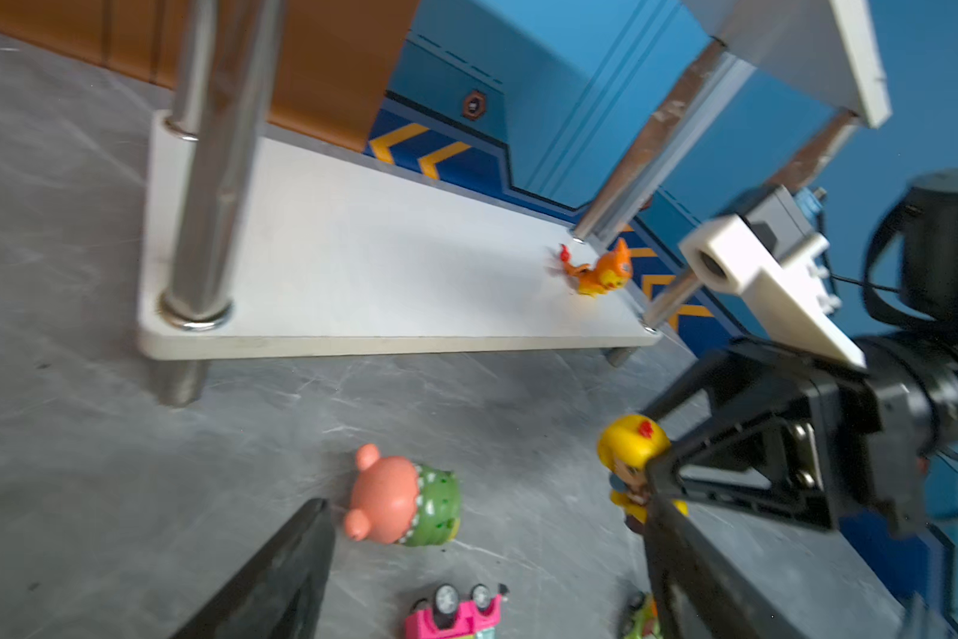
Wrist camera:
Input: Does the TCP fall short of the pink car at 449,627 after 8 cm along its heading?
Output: No
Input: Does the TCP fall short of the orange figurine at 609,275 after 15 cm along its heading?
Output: Yes
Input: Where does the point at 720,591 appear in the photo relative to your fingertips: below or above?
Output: Below
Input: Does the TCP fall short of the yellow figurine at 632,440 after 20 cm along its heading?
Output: No
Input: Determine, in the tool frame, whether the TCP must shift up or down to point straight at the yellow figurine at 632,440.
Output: Down
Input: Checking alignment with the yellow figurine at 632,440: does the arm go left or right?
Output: Right
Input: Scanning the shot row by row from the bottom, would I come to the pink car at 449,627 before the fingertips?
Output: Yes
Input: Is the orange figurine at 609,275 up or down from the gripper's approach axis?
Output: Down
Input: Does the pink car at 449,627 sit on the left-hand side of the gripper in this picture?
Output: Yes
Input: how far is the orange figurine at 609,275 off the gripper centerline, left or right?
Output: Right by 0.132 m
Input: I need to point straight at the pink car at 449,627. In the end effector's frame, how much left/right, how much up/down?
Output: Left by 0.018 m, then down by 0.142 m
